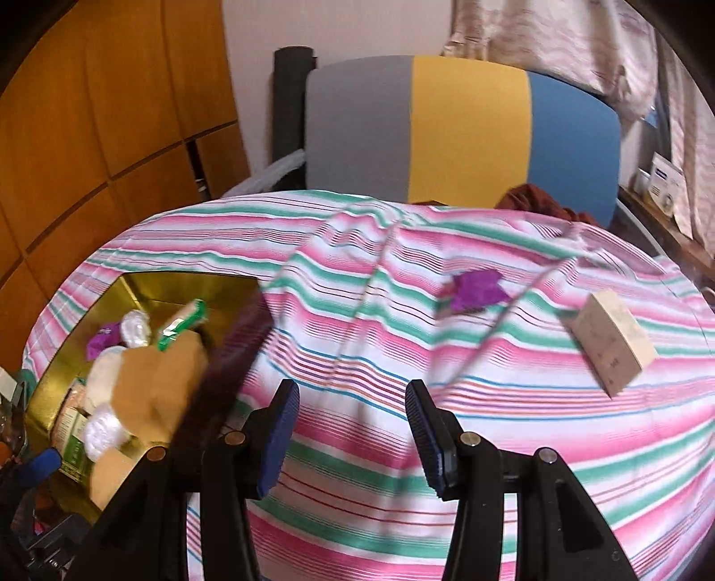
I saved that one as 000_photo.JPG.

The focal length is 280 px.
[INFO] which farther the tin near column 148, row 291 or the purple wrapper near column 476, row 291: tin
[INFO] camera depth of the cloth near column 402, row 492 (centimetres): 15
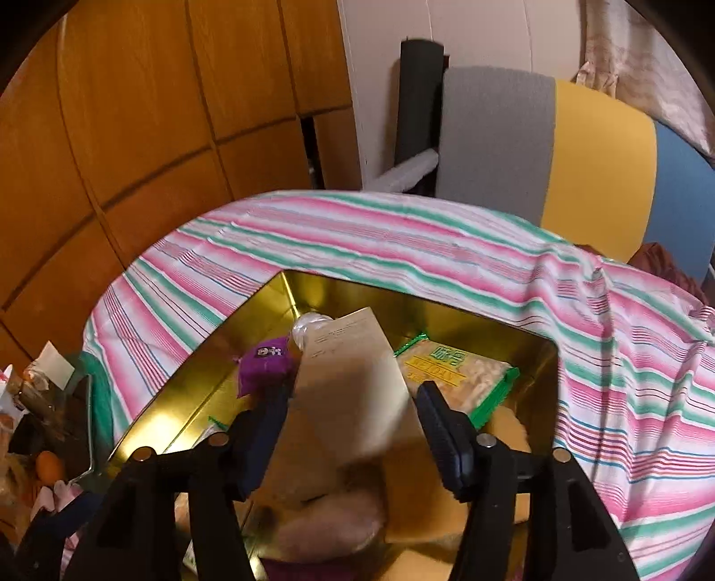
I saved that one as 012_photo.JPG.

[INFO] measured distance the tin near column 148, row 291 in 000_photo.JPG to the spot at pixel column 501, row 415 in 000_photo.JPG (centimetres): 43
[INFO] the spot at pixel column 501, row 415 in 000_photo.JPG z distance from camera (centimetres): 17
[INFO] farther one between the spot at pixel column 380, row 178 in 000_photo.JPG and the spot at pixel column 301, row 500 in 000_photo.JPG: spot at pixel column 380, row 178 in 000_photo.JPG
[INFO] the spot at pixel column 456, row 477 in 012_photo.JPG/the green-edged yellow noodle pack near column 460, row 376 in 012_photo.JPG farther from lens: green-edged yellow noodle pack near column 460, row 376 in 012_photo.JPG
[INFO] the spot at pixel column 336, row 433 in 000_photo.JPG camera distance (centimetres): 17
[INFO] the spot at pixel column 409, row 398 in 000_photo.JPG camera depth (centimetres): 11
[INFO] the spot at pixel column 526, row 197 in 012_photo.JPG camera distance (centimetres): 67
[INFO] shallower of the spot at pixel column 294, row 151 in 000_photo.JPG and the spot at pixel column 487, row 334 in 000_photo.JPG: spot at pixel column 487, row 334 in 000_photo.JPG
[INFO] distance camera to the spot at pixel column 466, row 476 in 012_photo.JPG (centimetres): 6
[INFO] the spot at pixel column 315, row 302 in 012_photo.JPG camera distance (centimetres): 29
